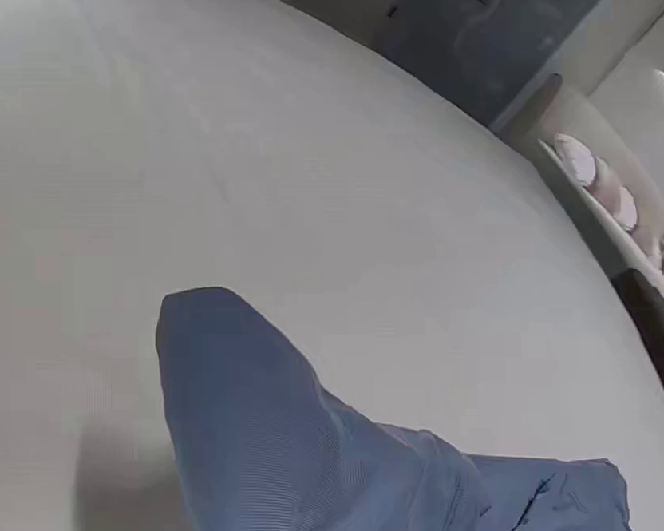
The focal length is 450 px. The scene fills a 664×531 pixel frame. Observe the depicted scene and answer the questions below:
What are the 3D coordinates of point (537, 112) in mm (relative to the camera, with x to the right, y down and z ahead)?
(1399, -1080, 2850)

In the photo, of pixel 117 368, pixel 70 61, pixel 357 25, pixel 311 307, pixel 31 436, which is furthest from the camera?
pixel 357 25

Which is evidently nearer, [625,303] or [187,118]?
[187,118]

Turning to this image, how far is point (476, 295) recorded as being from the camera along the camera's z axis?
18.83 inches

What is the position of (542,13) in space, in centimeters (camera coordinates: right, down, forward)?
(138.9, -168.1, 254.4)

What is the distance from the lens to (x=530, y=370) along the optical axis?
44.5 centimetres

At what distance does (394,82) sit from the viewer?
1034 millimetres

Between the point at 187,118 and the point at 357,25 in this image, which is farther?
the point at 357,25

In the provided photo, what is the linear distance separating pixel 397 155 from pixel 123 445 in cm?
55.2

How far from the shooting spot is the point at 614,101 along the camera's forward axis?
2919 mm

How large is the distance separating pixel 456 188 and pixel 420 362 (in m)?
0.431

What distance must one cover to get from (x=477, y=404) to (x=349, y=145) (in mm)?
347

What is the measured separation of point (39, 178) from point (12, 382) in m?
0.149

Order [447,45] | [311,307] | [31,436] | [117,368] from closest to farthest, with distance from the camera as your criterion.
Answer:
1. [31,436]
2. [117,368]
3. [311,307]
4. [447,45]

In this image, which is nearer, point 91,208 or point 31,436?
point 31,436

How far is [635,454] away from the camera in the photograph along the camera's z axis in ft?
1.685

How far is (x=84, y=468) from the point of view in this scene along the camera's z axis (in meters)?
0.160

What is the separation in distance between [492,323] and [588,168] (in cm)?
277.2

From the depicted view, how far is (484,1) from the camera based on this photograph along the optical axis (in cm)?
250.5

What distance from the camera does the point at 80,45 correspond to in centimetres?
40.1

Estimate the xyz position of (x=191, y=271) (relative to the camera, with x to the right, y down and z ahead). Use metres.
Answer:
(-0.086, 0.002, 0.272)

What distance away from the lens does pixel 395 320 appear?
1.171ft

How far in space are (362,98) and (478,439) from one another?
1.992ft
